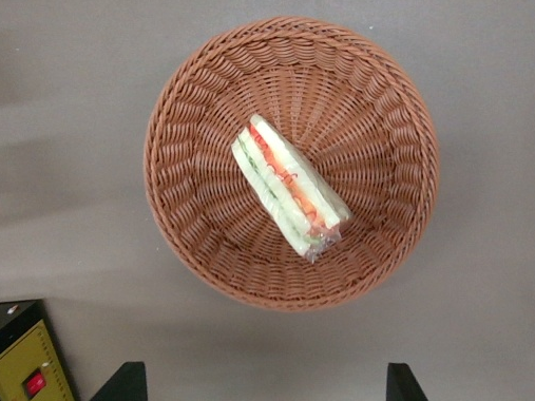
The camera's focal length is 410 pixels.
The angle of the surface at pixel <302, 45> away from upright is 23°.
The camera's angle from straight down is 17°.
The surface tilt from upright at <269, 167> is 42°.
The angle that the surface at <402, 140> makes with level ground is 64°.
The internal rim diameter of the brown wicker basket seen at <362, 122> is 27.2 centimeters.
